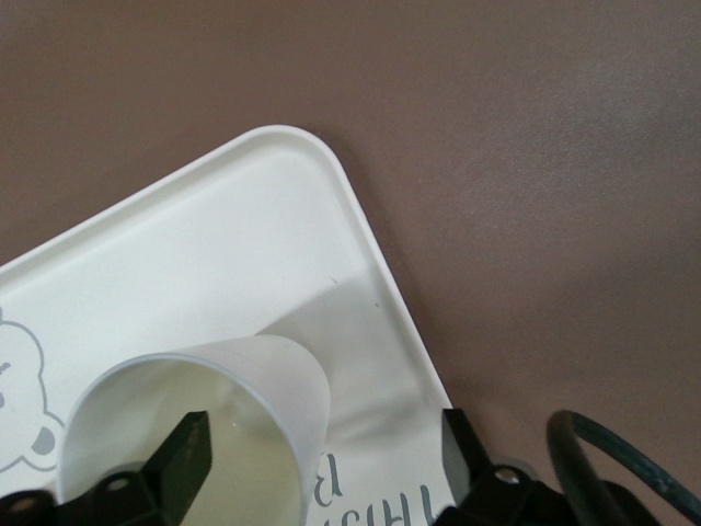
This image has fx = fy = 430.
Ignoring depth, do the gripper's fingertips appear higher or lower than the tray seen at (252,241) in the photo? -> lower
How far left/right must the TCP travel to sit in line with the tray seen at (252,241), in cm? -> 3.7 left
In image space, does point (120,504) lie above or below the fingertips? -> below
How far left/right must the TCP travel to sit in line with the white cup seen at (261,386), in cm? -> 1.8 left
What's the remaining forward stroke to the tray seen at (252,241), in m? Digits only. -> 0.048
